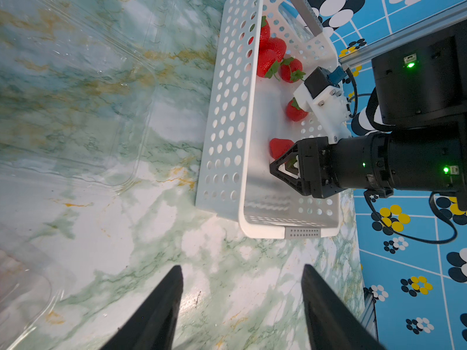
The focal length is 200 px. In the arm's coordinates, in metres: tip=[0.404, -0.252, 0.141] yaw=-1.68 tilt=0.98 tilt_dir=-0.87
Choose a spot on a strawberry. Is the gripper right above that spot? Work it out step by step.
Strawberry: at (294, 117)
Spot straight below the gripper: (143, 241)
Gap right in the picture: about 0.229 m
Gap up in the picture: about 0.172 m
Picture right, in the arm's axes = (cos(yaw), sin(yaw)) = (cos(-1.68), sin(-1.68)) = (-0.109, -0.994)
Picture up, in the arm's axes = (-sin(yaw), cos(yaw)) = (0.994, -0.109)
Move = gap right * picture right + gap up * picture up = 0.229 * (-0.109, -0.994) + 0.172 * (0.994, -0.109) = (0.146, -0.246) m
Target = tip + move = (0.404, -0.252) + (0.146, -0.246) = (0.550, -0.498) m
Distance to move = sqrt(0.146^2 + (-0.246)^2) = 0.286 m
Lined up (within 0.02 m)? 0.286 >= 0.02, so no
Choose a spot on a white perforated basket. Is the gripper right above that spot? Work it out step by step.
White perforated basket: at (240, 191)
Spot straight below the gripper: (143, 241)
Gap right in the picture: about 0.042 m
Gap up in the picture: about 0.042 m
Picture right, in the arm's axes = (cos(yaw), sin(yaw)) = (cos(-1.68), sin(-1.68)) = (-0.109, -0.994)
Picture up, in the arm's axes = (-sin(yaw), cos(yaw)) = (0.994, -0.109)
Move = gap right * picture right + gap up * picture up = 0.042 * (-0.109, -0.994) + 0.042 * (0.994, -0.109) = (0.037, -0.046) m
Target = tip + move = (0.404, -0.252) + (0.037, -0.046) = (0.441, -0.298) m
Distance to move = sqrt(0.037^2 + (-0.046)^2) = 0.059 m
Lined up (within 0.02 m)? 0.059 >= 0.02, so no
